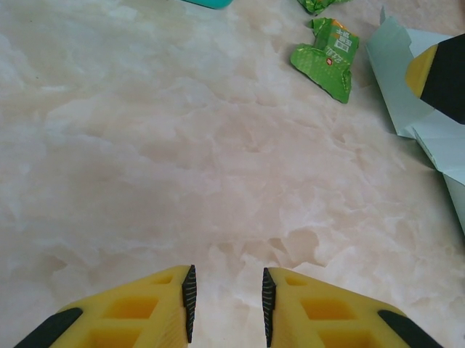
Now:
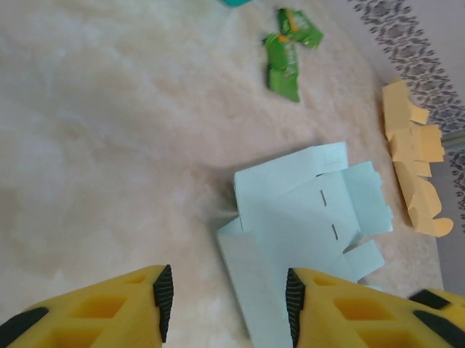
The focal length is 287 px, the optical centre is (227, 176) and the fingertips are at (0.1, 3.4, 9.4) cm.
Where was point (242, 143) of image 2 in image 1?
[281, 177]
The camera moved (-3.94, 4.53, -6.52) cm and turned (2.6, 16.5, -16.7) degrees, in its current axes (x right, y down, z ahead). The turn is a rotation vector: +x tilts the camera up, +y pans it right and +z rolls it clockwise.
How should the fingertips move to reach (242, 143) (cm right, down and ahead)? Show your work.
Match in image 1: (281, 177)
Lens distortion: small
With the camera's turn undone = (281, 177) rotated by (-2.6, -16.5, 16.7) degrees = (194, 193)
Disparity in y = 193 - 143 = 50 px
Pixels from centre = 193 - 176 = 17 px
Depth = (focal length * move down - pixels from centre * move ahead) / disparity = (287 * 4.53 - 17 * (-6.52)) / 50 = (1300.11 - (-110.84)) / 50 = 1410.95 / 50 = 28.2 cm
Right of the camera = (x - centre x) * depth / focal length = (242 - 227) * 28.2 / 287 = 1.5 cm
Down from the camera = (y - centre y) * depth / focal length = (143 - 176) * 28.2 / 287 = -3.2 cm
From the fingertips = (right, down, depth) - fingertips = (1.5, -3.2, 28.2) - (0.1, 3.4, 9.4) = (1.4, -6.6, 18.8) cm
Would closing now pinch that exact spot? no
